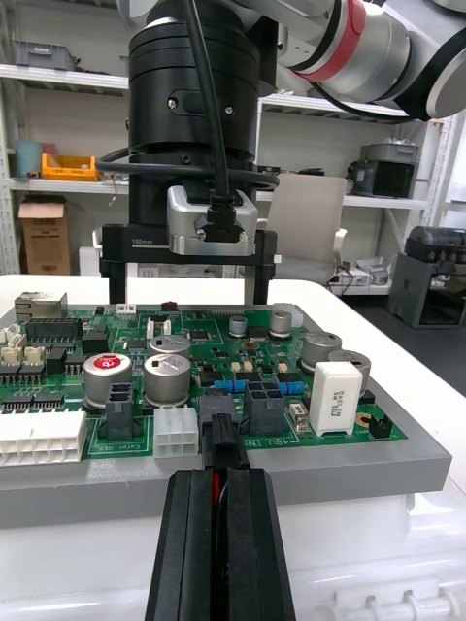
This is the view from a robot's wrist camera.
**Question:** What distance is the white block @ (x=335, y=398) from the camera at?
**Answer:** Approximately 13.6 cm.

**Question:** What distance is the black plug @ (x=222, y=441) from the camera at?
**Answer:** Approximately 11.6 cm.

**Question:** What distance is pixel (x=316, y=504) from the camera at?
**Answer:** Approximately 13.7 cm.

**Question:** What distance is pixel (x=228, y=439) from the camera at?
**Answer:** Approximately 11.7 cm.

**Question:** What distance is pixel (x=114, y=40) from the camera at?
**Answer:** Approximately 245.9 cm.

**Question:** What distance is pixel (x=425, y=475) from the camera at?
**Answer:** Approximately 13.2 cm.

